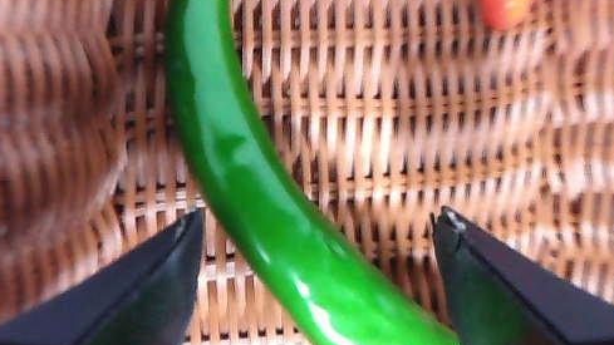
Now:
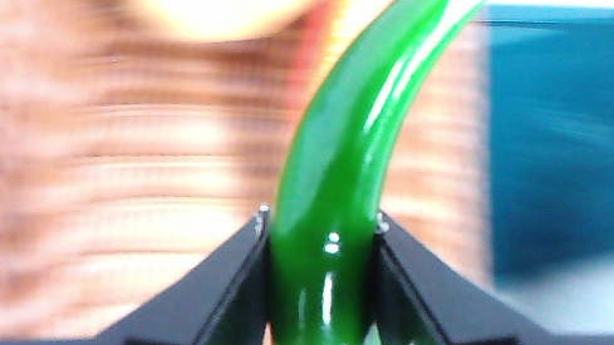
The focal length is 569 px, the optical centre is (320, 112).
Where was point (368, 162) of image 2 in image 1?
moved
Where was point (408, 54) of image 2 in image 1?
moved
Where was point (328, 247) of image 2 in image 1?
moved
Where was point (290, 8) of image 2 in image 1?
out of view
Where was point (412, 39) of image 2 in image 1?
moved
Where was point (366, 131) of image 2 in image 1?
moved
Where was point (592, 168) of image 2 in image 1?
out of view
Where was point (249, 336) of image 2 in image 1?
on the gripper
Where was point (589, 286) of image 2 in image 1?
out of view
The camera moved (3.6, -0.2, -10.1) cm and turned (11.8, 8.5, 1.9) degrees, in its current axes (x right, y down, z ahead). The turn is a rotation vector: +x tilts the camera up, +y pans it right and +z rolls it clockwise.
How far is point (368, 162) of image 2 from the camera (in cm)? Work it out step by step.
Match in image 1: it moved, so can't triangulate
Depth by eye ≈ 10.5 cm
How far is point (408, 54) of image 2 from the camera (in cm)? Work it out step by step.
Match in image 1: it moved, so can't triangulate
Depth by eye ≈ 10.7 cm
